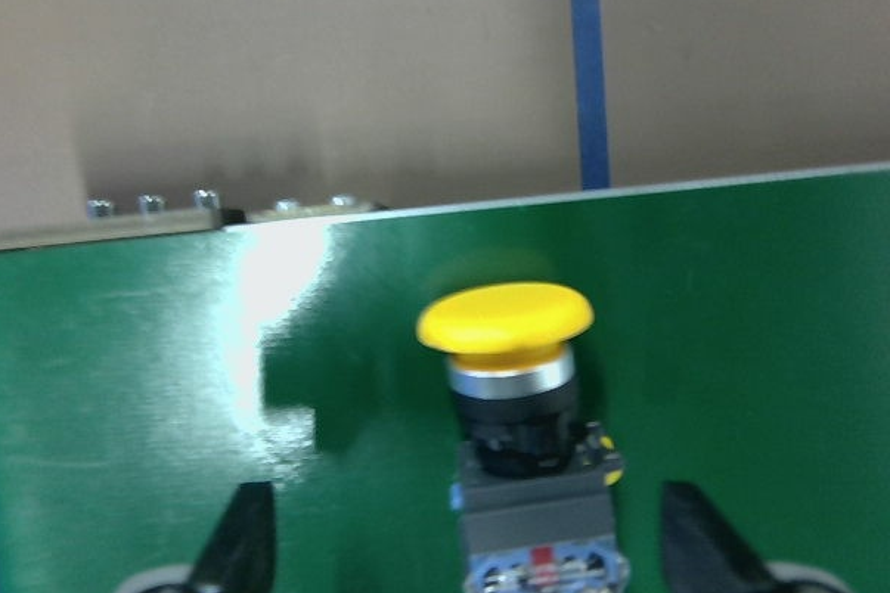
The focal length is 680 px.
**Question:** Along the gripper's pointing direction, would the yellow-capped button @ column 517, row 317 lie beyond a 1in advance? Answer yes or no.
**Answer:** No.

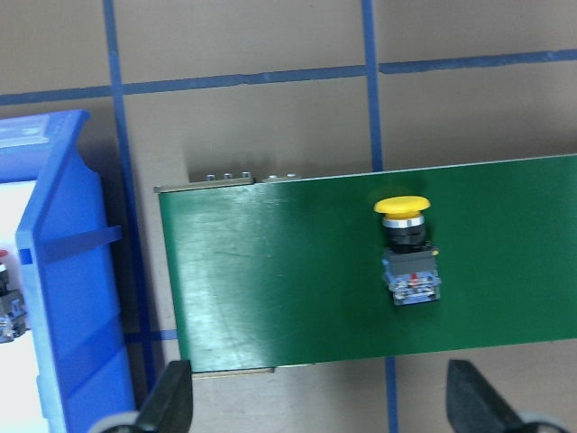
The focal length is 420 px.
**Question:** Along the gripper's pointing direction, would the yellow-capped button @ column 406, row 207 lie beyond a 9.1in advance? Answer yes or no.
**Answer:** No.

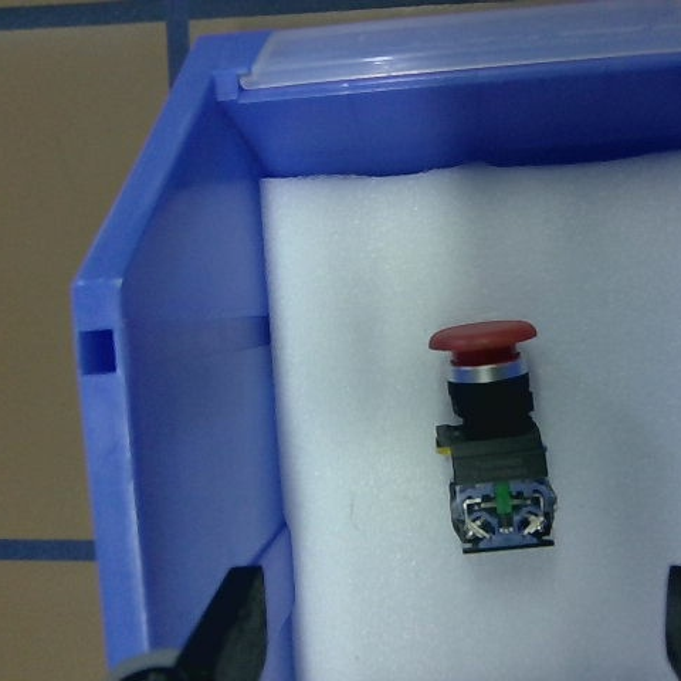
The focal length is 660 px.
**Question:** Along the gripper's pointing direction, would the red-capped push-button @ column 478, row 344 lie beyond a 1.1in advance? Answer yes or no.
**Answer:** Yes.

